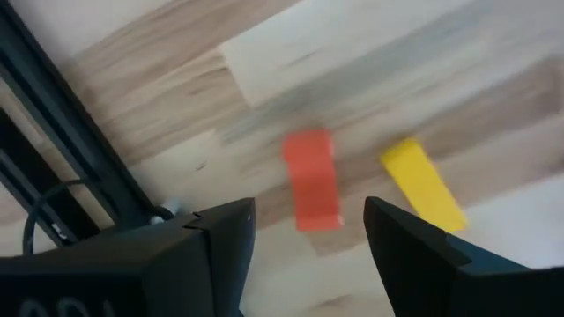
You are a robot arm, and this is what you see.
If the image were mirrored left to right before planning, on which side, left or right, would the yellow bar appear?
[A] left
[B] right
[A]
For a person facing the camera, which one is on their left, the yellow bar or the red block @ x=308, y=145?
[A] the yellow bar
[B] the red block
[A]
